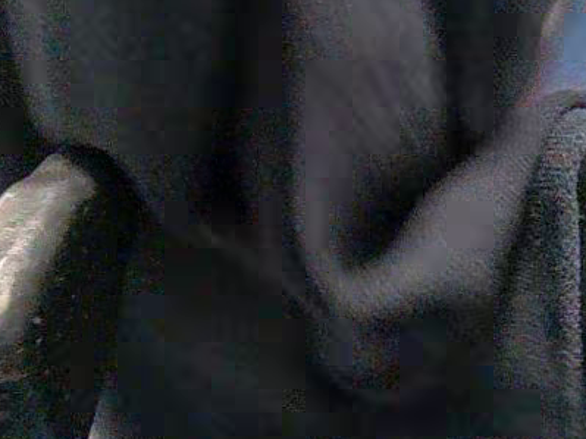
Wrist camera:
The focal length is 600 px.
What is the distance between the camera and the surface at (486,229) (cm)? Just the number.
8.0
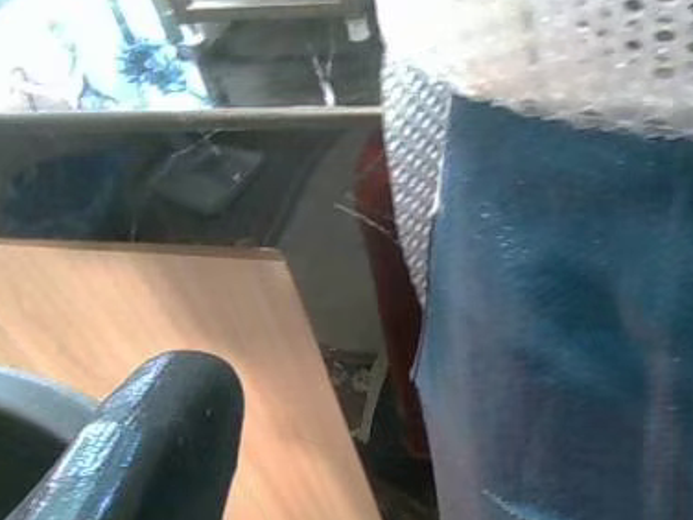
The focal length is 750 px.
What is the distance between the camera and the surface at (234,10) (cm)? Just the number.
43.0
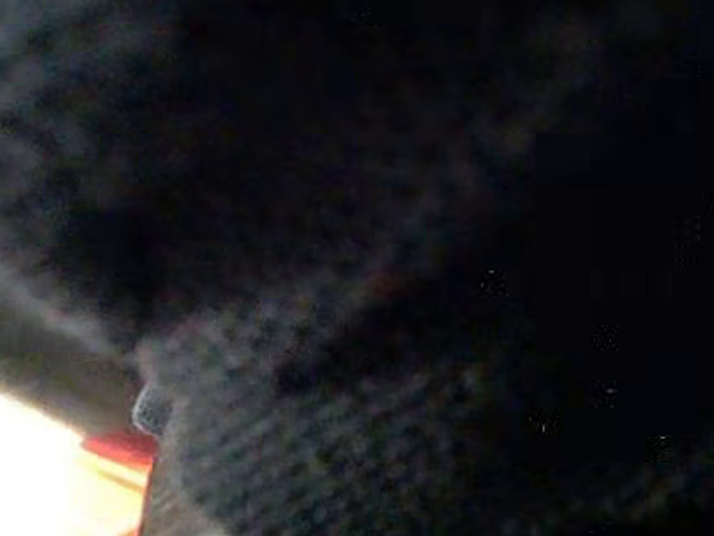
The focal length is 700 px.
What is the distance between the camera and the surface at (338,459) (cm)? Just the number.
7.2
